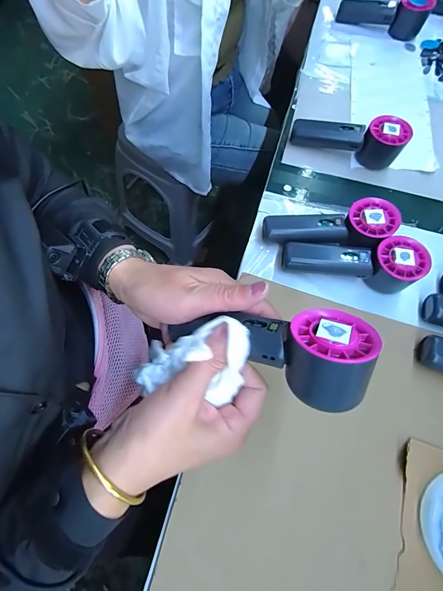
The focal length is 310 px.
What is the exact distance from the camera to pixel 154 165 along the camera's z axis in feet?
2.633

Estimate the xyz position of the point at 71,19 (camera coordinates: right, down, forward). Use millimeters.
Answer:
(-189, -345, 351)

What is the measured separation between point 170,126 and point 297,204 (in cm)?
34.8

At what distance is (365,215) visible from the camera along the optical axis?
397mm

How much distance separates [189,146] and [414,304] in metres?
0.503

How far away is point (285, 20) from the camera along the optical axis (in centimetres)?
102.3

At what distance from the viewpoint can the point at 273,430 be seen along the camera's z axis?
55.6 centimetres

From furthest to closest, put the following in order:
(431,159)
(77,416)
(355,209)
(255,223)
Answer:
(431,159) > (255,223) > (355,209) > (77,416)

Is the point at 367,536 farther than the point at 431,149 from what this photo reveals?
No

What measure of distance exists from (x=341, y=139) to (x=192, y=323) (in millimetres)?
383

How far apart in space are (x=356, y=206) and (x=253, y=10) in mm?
529

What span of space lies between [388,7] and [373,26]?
0.032 meters

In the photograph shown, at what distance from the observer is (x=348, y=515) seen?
467 millimetres

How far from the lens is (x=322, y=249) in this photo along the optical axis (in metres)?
0.398

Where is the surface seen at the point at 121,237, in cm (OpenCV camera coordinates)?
(-10.2, -6.0, 30.0)

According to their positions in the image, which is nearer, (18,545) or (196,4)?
(18,545)

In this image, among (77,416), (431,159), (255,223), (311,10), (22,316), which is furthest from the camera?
(311,10)

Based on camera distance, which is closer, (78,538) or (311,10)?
(78,538)

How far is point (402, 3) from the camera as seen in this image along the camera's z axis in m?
0.575

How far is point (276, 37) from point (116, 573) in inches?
67.99

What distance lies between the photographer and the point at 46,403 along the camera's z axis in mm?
226

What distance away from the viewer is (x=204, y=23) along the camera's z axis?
48.3cm

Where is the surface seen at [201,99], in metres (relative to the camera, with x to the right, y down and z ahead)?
(-0.042, -0.368, 0.560)
